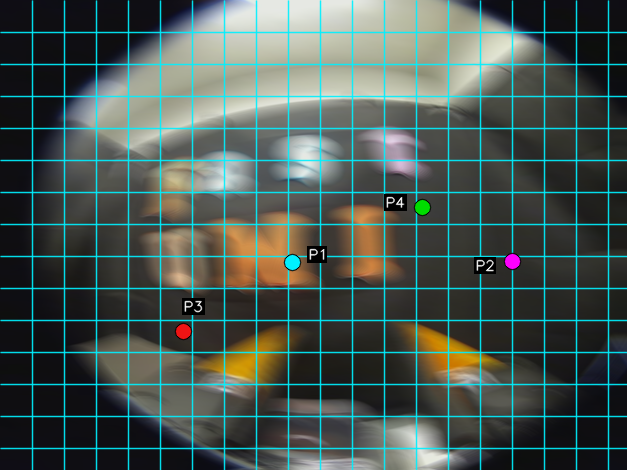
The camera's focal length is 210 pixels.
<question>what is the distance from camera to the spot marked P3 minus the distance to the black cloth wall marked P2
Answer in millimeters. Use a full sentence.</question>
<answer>The front-to-back separation from the black cloth wall marked P2 back to the spot marked P3 is 273 millimetres.</answer>
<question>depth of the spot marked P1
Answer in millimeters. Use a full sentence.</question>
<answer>The depth at the spot marked P1 is 815 millimetres.</answer>
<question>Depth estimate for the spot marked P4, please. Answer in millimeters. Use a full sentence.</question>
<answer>The camera is separated from the spot marked P4 by 830 millimetres.</answer>
